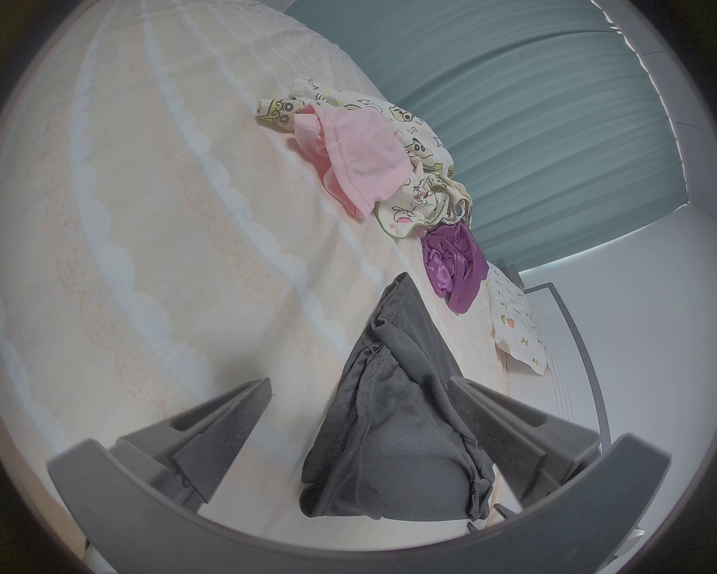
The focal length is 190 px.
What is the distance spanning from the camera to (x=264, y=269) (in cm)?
11.1

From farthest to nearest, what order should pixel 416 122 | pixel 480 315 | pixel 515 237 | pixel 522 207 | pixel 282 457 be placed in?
pixel 515 237
pixel 522 207
pixel 480 315
pixel 416 122
pixel 282 457

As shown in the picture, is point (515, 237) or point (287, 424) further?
point (515, 237)

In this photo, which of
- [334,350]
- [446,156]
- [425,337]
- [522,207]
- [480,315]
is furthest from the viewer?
[522,207]

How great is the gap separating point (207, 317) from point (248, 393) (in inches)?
1.66

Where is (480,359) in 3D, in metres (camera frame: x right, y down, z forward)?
(0.331, 0.196, 0.455)

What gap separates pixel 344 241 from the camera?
175mm

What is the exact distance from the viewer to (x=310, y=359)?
0.388 feet

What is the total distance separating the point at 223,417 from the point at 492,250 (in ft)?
6.066

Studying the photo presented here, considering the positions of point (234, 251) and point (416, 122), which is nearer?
point (234, 251)

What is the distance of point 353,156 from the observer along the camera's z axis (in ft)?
0.536

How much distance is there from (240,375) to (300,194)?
0.138m

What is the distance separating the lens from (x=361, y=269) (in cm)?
18.3

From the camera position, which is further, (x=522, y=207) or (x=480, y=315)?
(x=522, y=207)

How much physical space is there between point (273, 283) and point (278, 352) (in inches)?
1.64

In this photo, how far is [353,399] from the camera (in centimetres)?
11.9

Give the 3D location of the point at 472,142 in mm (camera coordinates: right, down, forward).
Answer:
(789, -998, 1030)

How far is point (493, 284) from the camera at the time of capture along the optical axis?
916 mm

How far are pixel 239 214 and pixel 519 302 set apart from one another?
4.334ft

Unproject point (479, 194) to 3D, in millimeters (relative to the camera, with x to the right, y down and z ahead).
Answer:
(898, -688, 1210)

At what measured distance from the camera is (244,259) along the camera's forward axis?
0.103 metres

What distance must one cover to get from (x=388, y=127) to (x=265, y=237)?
0.619 feet

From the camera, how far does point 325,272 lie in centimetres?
14.8
